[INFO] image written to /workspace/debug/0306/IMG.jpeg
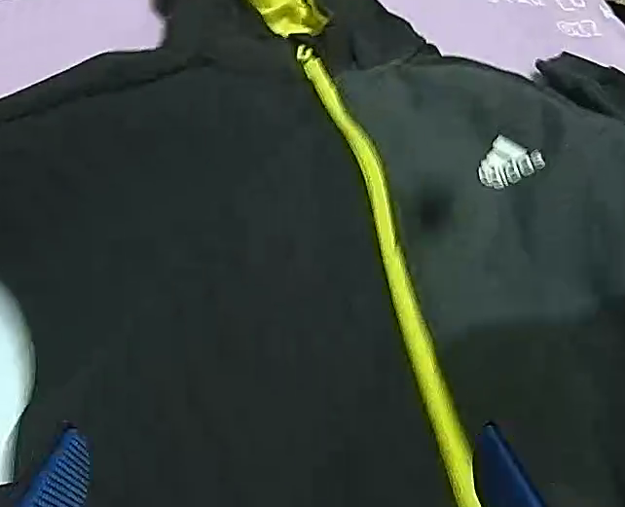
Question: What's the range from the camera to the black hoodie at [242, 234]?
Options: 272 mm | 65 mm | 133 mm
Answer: 272 mm

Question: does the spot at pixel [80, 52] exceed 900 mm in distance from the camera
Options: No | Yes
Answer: No

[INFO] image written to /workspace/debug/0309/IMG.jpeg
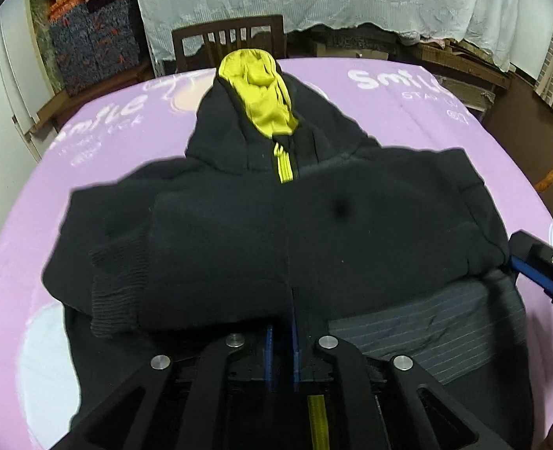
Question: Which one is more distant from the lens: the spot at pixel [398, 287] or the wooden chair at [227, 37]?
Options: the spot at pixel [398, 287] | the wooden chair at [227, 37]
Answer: the wooden chair at [227, 37]

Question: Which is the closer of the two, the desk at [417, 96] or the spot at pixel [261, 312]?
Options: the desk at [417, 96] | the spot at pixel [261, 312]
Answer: the spot at pixel [261, 312]

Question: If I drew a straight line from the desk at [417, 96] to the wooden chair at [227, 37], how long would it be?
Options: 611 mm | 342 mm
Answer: 611 mm

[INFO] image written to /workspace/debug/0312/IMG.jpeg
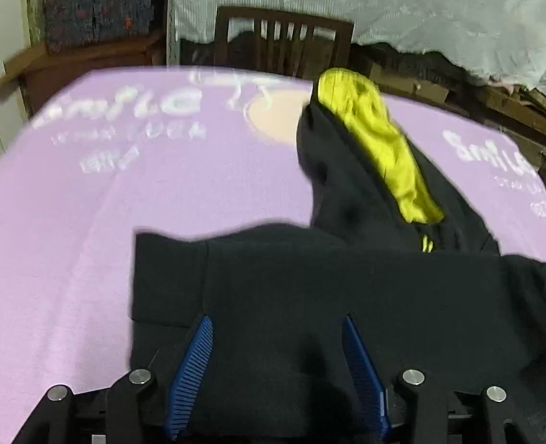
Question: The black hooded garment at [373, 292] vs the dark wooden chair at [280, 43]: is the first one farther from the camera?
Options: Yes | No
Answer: No

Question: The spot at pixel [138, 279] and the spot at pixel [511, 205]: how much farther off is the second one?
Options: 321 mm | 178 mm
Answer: 178 mm

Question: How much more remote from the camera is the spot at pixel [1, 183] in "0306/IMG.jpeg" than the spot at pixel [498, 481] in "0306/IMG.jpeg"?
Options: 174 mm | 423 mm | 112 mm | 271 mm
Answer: 174 mm

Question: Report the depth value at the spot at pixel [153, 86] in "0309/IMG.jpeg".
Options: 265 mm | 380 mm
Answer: 380 mm

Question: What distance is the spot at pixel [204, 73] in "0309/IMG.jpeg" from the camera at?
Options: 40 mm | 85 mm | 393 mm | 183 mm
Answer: 393 mm

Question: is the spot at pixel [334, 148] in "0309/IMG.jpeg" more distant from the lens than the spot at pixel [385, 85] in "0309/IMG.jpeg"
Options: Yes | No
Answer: No

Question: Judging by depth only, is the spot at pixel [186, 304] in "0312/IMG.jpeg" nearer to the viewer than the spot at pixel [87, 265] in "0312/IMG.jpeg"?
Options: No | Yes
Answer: Yes

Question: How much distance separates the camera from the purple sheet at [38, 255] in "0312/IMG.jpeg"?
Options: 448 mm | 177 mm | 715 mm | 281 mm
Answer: 177 mm

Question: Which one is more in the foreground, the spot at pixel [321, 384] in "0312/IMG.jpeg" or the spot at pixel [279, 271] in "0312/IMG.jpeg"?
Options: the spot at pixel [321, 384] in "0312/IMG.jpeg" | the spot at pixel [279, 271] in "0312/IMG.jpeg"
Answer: the spot at pixel [321, 384] in "0312/IMG.jpeg"

